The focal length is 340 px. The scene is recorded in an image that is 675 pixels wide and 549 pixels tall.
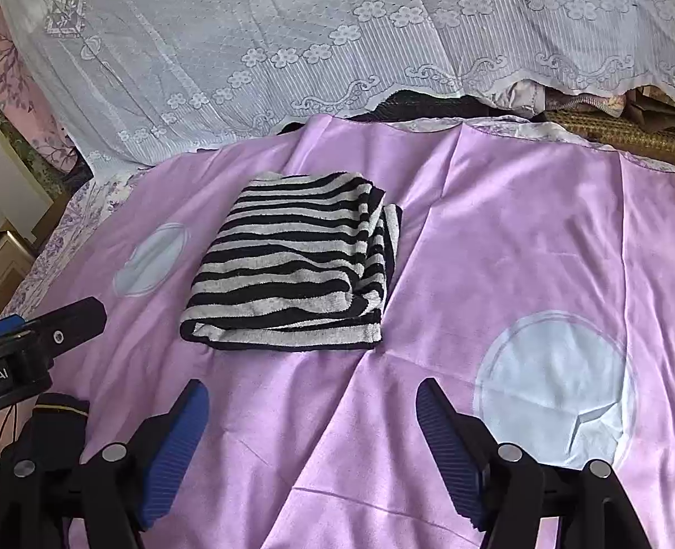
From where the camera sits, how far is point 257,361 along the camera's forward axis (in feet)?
1.011

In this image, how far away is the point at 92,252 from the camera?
0.583 meters

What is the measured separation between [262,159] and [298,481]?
486mm

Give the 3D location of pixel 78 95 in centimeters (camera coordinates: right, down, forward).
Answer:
(-66.3, -48.9, 61.1)

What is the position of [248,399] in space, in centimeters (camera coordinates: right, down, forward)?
(-7.8, 11.0, 28.1)

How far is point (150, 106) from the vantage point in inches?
25.29

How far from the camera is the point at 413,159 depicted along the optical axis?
456mm

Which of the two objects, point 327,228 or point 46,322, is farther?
point 327,228

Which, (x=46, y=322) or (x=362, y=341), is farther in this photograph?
(x=362, y=341)

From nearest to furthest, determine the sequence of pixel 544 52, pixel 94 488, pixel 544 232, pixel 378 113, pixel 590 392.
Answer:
pixel 94 488 → pixel 590 392 → pixel 544 232 → pixel 544 52 → pixel 378 113

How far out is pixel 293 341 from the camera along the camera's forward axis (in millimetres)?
306

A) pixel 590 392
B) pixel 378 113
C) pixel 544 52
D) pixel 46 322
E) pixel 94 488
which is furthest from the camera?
pixel 378 113

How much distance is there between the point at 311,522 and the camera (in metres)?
0.210

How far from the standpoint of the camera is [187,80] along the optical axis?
0.586 meters

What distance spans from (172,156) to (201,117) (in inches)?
5.90

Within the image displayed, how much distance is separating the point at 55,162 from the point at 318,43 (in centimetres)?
124.3

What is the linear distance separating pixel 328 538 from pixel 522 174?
0.443 meters

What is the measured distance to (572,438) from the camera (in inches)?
7.69

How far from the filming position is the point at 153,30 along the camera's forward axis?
0.486 metres

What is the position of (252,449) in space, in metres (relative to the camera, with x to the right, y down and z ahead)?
(-0.071, 0.147, 0.255)

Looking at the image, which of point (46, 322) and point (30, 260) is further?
point (30, 260)

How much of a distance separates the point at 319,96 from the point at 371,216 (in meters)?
0.362

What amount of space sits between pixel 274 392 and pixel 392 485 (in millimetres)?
133
